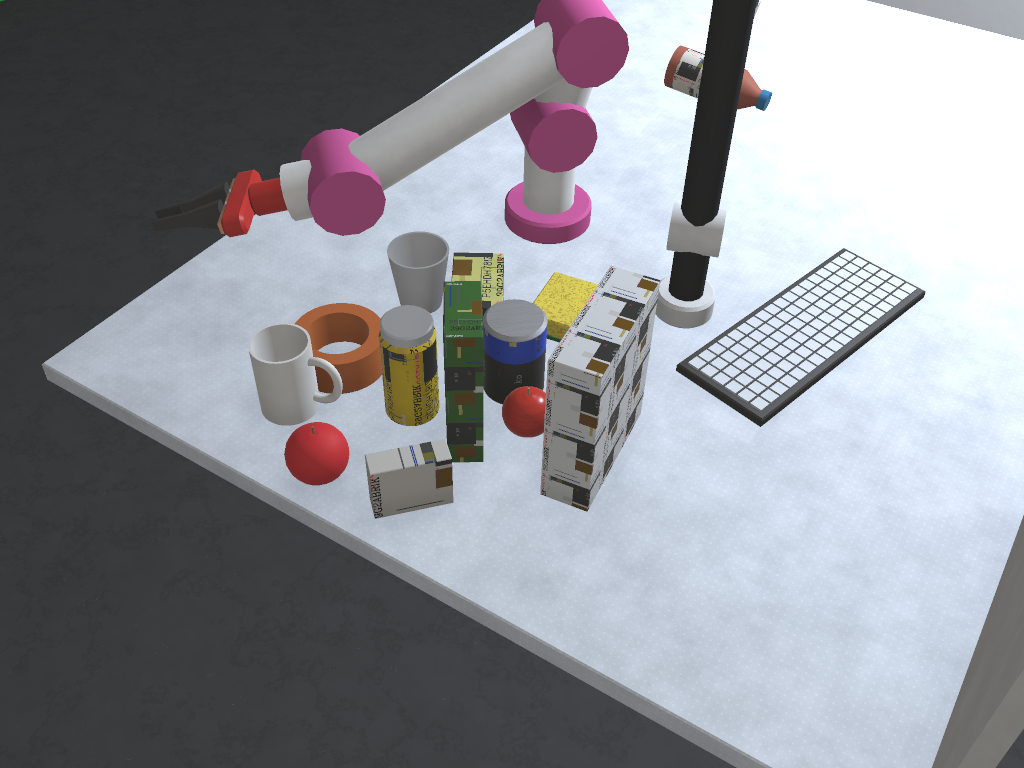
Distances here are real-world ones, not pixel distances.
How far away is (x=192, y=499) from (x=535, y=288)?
1.039 meters

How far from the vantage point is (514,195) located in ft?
4.963

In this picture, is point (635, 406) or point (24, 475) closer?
point (635, 406)

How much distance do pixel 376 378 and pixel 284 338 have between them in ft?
0.409

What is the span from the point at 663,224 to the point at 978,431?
52.3 cm

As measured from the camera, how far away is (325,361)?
1.181 metres

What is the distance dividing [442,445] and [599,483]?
180mm

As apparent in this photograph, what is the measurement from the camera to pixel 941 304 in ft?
4.618

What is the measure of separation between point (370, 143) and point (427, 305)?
215 mm

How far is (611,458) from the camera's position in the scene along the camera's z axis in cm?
117.0

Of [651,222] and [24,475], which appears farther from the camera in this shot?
[24,475]

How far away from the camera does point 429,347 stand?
1152 millimetres

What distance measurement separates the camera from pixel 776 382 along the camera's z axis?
127.3 cm

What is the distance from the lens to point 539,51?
51.45 inches

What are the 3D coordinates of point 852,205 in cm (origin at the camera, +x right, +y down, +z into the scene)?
(50.8, -26.6, 157.2)

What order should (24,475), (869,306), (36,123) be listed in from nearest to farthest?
(869,306), (24,475), (36,123)

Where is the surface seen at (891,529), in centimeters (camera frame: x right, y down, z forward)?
(40.7, 15.6, 113.1)

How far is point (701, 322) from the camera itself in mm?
1358

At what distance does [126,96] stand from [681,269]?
252.2 cm

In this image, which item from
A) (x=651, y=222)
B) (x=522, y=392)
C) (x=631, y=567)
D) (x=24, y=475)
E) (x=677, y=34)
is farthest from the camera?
(x=24, y=475)

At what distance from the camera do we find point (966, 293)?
1425 millimetres

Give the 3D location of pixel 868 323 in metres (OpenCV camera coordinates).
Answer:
(0.457, -0.078, 1.350)

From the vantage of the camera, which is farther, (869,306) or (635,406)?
(869,306)
